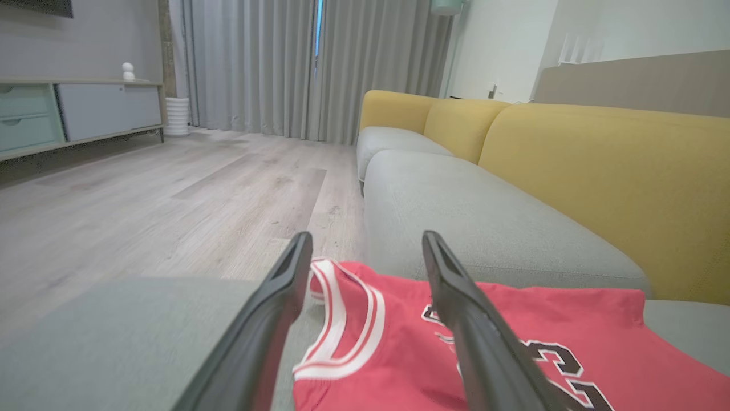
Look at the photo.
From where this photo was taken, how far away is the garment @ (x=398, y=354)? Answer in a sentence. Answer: The range from the camera to the garment @ (x=398, y=354) is 0.23 m.
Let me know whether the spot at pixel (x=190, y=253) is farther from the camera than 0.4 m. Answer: Yes.
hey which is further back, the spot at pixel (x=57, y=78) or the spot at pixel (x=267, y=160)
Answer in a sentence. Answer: When the spot at pixel (x=57, y=78) and the spot at pixel (x=267, y=160) are compared by camera distance, the farther is the spot at pixel (x=267, y=160).
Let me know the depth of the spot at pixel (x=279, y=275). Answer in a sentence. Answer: The depth of the spot at pixel (x=279, y=275) is 0.08 m.
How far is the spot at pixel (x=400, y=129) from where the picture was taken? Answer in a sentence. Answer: Along the camera's viewing axis, the spot at pixel (x=400, y=129) is 2.38 m out.
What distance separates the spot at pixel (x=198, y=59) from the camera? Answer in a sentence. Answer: Along the camera's viewing axis, the spot at pixel (x=198, y=59) is 3.06 m out.
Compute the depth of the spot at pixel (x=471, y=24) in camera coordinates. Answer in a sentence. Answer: The range from the camera to the spot at pixel (x=471, y=24) is 2.59 m.
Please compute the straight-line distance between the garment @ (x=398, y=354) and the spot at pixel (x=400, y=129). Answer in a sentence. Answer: Between the garment @ (x=398, y=354) and the spot at pixel (x=400, y=129), the distance is 2.34 m.
